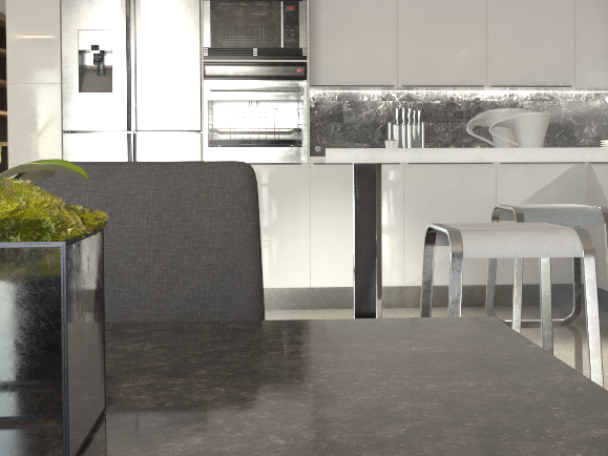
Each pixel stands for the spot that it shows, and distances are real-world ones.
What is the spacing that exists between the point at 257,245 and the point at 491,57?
510cm

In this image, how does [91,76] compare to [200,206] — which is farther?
[91,76]

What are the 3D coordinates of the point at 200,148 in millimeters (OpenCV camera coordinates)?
(-665, -510, 5925)

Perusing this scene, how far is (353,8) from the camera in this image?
6.15 m

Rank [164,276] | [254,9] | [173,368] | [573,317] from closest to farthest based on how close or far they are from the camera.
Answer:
[173,368]
[164,276]
[573,317]
[254,9]

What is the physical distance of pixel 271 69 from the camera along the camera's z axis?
591 centimetres

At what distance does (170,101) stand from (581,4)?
9.39ft

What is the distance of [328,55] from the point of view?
616 cm

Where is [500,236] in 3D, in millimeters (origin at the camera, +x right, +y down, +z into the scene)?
(464, 21, 2176)

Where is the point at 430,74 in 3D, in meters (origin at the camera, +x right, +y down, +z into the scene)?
(0.86, -1.04, 6.20)

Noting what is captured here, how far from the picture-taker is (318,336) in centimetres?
107

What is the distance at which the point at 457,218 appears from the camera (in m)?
6.03

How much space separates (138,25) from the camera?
5.84 metres

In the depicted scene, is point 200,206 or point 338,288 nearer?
point 200,206

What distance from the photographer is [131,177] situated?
4.76 ft

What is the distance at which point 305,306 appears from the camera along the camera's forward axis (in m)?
6.06

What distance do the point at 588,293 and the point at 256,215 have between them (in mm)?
1040

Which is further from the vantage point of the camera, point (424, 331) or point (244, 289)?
point (244, 289)

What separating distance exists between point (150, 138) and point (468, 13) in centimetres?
229

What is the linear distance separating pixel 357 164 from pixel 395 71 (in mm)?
3773

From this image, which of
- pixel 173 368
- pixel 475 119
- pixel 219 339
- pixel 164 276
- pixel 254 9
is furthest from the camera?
pixel 254 9

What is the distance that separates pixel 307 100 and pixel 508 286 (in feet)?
5.95

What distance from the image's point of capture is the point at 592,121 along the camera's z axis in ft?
21.7
